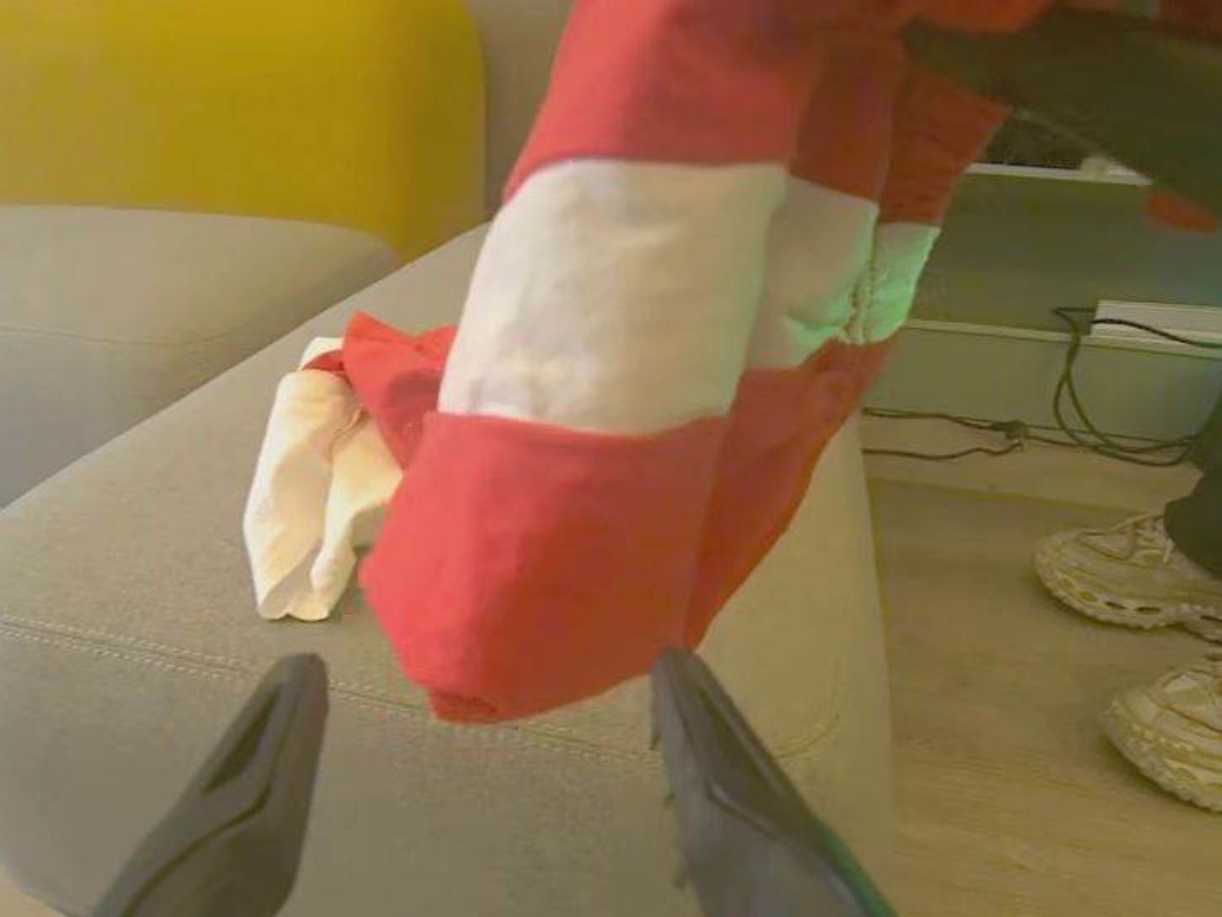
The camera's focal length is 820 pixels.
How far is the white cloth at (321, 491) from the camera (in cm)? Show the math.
True span ≈ 13.4 cm
Opposite edges: (286, 617), (351, 388)
Apparent span = √((351 − 286)² + (617 − 388)²) = 238 px
Depth = focal length × true span / apparent span = 820 × 13.4 / 238 = 46.2 cm
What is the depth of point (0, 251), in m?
1.18
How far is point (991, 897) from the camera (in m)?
0.70
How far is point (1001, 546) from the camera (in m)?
1.19
